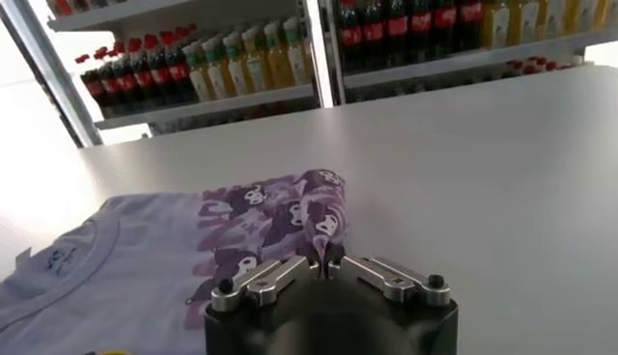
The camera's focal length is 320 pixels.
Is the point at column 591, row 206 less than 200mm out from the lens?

no

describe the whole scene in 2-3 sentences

A black gripper with metal fingers reaches in from the bottom, its tips at the edge of a lavender shirt printed with purple, black and white cartoon characters. The shirt lies on the left side of a plain white tabletop, and the right side is empty. Behind the table are lit shelves lined with red-capped dark drinks and bottles of yellow-orange drinks.

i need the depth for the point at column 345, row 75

1056mm

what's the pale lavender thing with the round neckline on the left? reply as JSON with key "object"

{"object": "T-shirt"}

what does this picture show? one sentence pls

A gripper is at a light purple shirt with a cartoon print on a white table, with shelves of bottled drinks behind it.

